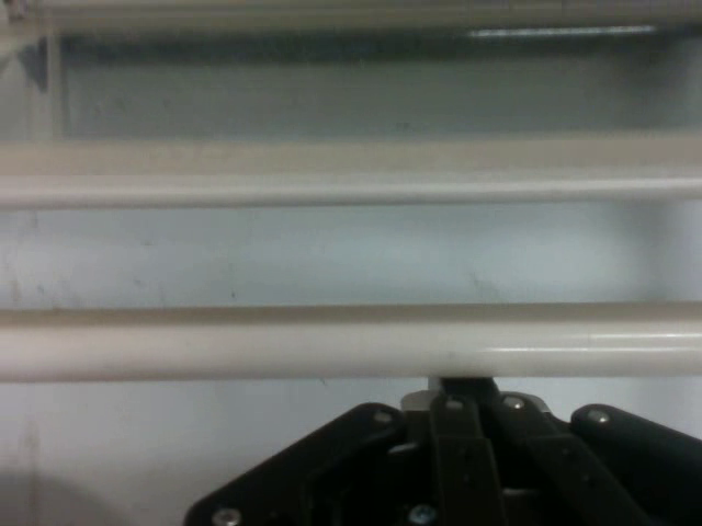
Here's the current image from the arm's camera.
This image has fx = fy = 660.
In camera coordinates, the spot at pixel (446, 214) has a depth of 35.3 cm.
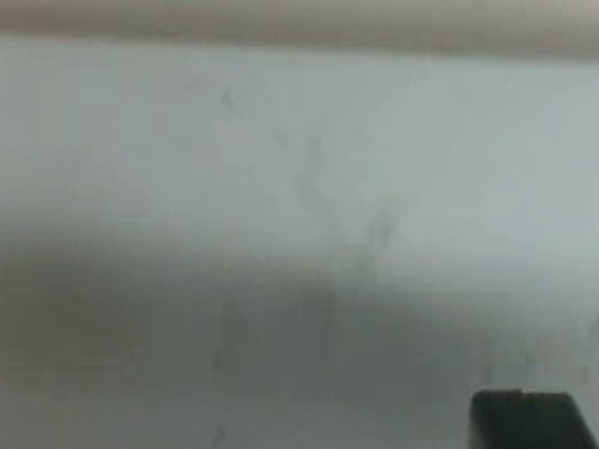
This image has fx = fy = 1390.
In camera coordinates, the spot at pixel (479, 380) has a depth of 29.0 cm.
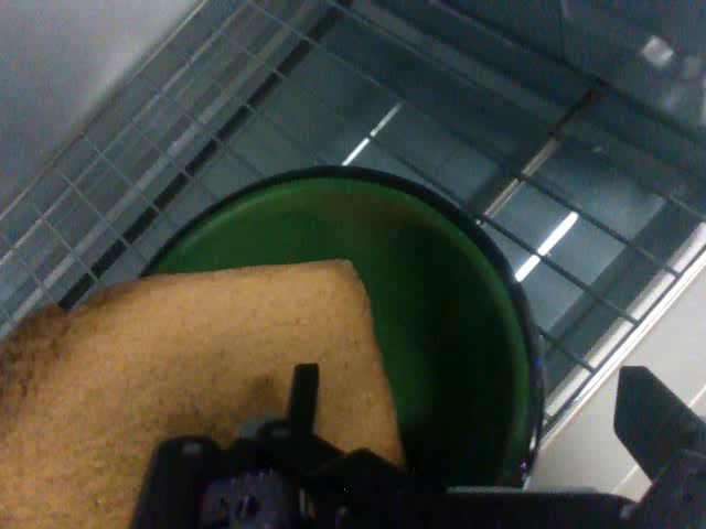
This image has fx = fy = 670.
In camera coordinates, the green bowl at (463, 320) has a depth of 22.1 cm.
